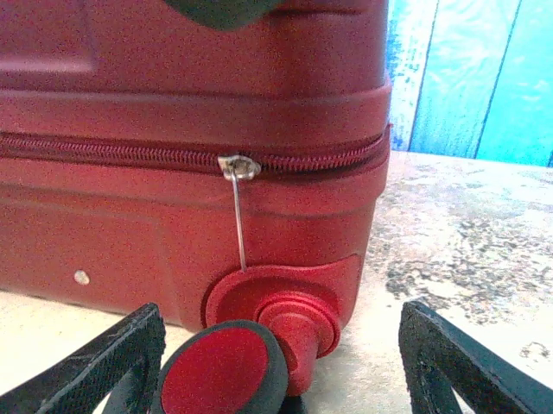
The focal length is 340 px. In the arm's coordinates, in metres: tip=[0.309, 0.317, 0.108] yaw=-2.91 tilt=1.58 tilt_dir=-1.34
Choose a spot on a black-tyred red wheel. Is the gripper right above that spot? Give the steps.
Black-tyred red wheel: at (220, 375)
Going straight down, the gripper lands at: (283, 379)
Offset right in the image: about -0.019 m
Offset up in the image: about 0.000 m
Image right, in the arm's axes = (cos(yaw), sin(yaw)) = (cos(-2.91), sin(-2.91)) = (-0.973, -0.230)
Image up, in the arm's axes = (-sin(yaw), cos(yaw)) = (0.230, -0.973)
Move = offset right * image right + offset up * image up = -0.019 * (-0.973, -0.230) + 0.000 * (0.230, -0.973) = (0.018, 0.004) m
New position = tip + move = (0.309, 0.317) + (0.018, 0.004) = (0.327, 0.321) m
Distance to move = sqrt(0.018^2 + 0.004^2) = 0.018 m
Lined up (within 0.02 m)? 0.018 < 0.02, so yes
